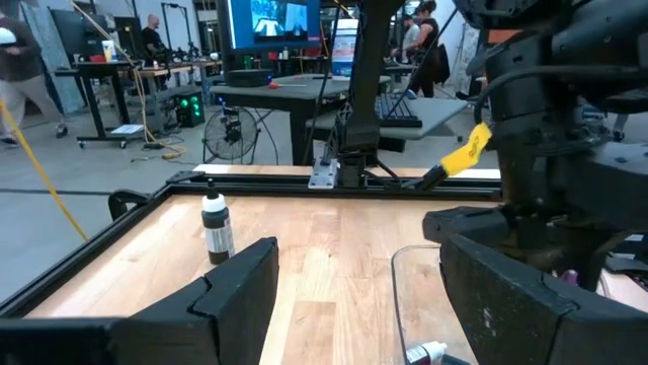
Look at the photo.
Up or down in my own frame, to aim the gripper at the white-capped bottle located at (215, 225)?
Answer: Down
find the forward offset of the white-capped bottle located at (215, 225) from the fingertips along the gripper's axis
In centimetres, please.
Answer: Approx. 28.3 centimetres
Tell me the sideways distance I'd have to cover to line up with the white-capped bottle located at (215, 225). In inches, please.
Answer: 6.1 inches to the left
